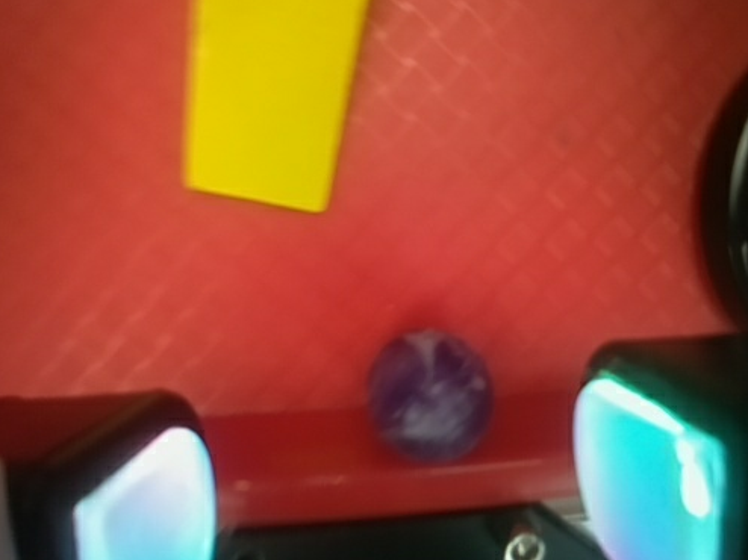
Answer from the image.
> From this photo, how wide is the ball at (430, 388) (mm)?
About 23 millimeters across.
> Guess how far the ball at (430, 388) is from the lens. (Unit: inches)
It's 3.6 inches away.
